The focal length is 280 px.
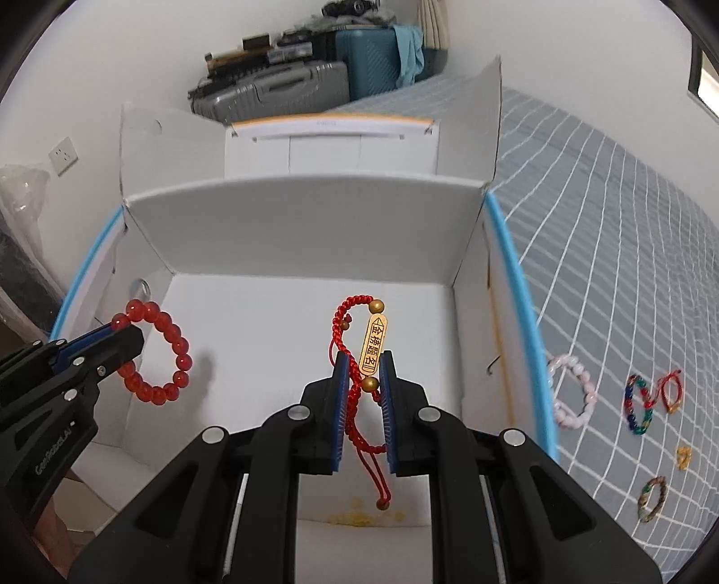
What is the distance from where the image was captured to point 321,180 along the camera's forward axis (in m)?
0.181

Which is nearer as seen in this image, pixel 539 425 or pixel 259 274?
pixel 539 425

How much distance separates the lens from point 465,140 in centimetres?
22.9

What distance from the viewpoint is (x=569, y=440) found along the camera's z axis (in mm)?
169

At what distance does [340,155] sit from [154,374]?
1.229ft

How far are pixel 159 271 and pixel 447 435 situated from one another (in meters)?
0.329

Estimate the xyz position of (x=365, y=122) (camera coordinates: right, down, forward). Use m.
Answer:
(-0.001, -0.252, 0.356)

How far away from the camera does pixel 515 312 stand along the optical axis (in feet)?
0.414

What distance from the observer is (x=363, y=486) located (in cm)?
16.7

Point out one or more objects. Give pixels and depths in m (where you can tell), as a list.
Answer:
- red bead bracelet (155, 355)
- red cord bracelet (355, 342)
- open white box (288, 215): 0.208 m

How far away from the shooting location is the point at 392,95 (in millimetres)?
713

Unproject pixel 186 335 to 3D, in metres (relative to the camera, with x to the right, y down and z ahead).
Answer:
(-0.184, 0.044, 0.237)

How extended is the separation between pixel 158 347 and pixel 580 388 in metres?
0.431

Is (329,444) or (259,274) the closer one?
(329,444)

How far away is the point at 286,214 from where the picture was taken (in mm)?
207

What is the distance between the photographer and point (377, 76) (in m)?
0.705

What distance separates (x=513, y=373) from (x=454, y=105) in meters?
0.306

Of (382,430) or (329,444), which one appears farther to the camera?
(382,430)
